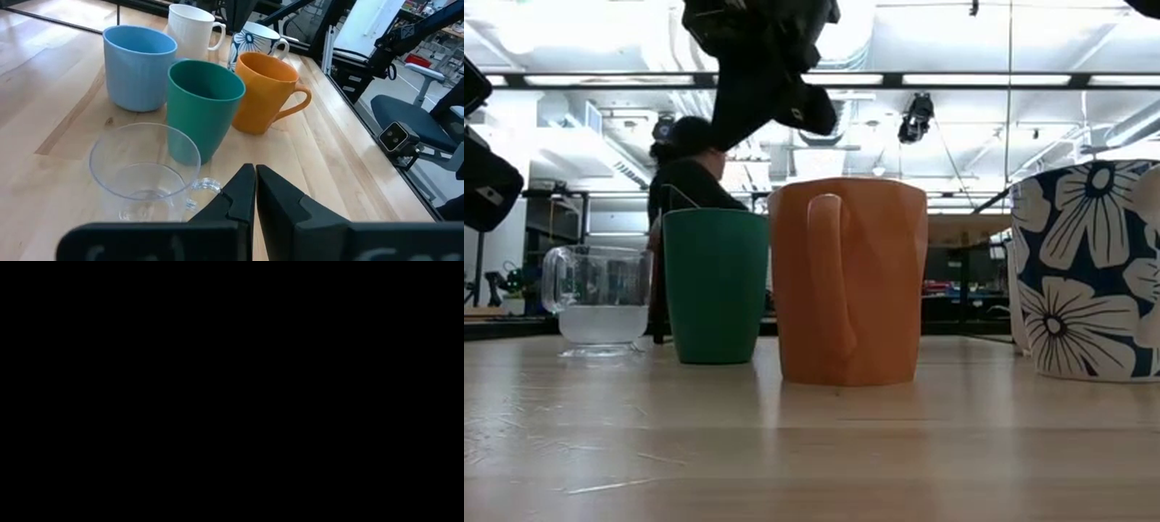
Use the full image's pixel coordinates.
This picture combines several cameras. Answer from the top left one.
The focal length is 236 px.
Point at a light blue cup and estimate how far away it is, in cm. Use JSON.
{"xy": [139, 66], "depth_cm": 27.3}
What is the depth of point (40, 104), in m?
0.279
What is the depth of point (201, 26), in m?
0.451
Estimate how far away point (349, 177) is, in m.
0.331
